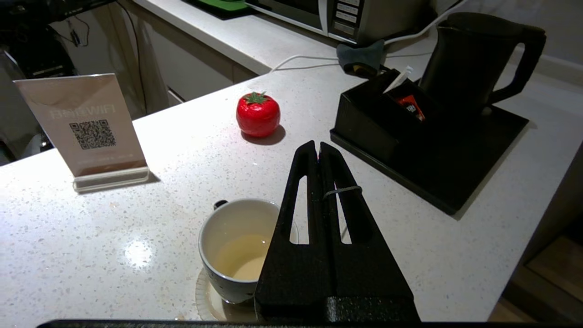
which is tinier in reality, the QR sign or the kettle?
The QR sign
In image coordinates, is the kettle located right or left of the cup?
Right
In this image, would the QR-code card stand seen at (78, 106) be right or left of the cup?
Left
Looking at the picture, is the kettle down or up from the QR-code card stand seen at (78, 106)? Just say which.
Up
